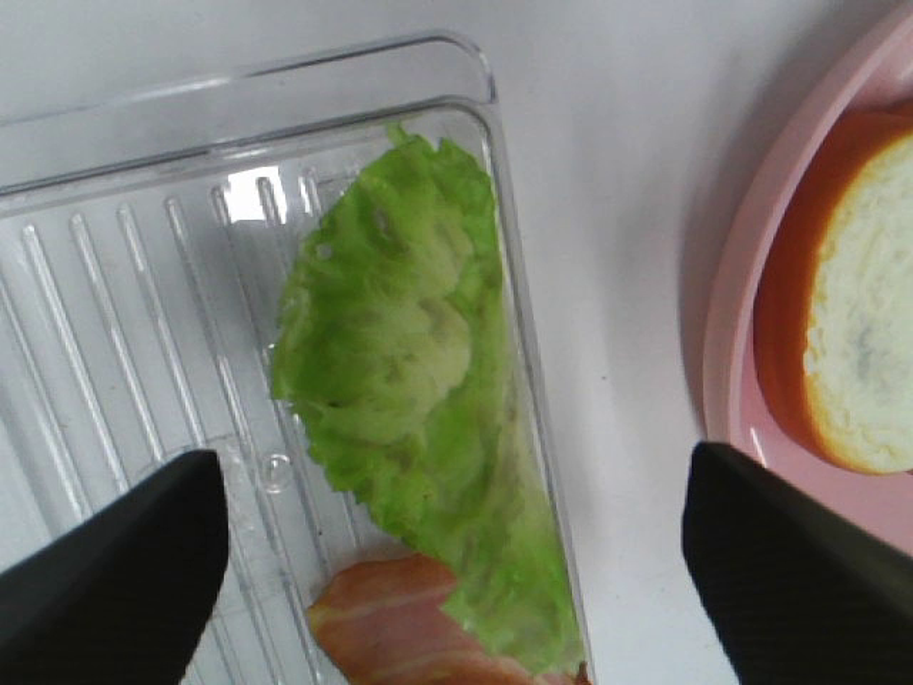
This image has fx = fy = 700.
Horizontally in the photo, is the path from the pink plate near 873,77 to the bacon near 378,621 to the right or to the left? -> Left.
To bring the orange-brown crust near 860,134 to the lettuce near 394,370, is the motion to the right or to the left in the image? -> Left.
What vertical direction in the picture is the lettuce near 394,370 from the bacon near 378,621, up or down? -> Up.
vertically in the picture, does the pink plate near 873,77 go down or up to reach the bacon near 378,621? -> Down.
